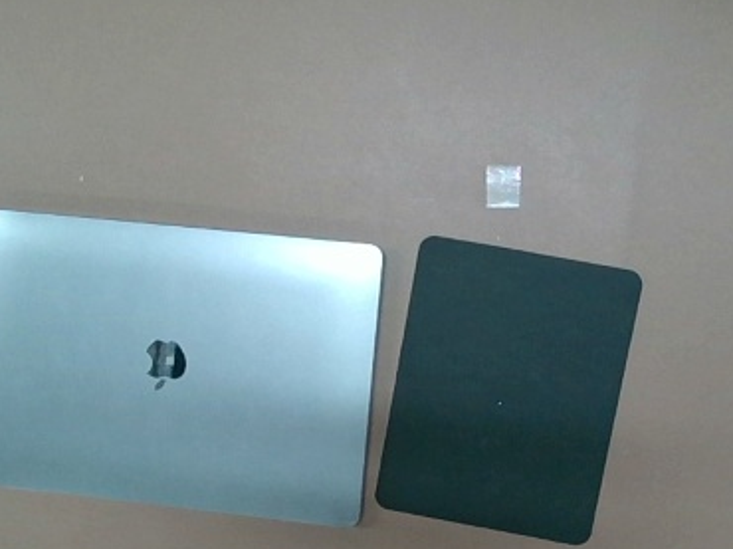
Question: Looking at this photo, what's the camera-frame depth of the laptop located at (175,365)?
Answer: It's roughly 571 millimeters from the lens.

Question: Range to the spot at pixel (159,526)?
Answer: Roughly 587 millimeters from the viewpoint.

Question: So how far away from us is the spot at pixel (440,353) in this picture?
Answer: Roughly 559 millimeters from the viewpoint.

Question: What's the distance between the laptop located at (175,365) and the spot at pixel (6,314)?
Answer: Straight line: 135 millimeters.

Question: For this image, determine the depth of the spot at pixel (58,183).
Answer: Approximately 592 millimeters.

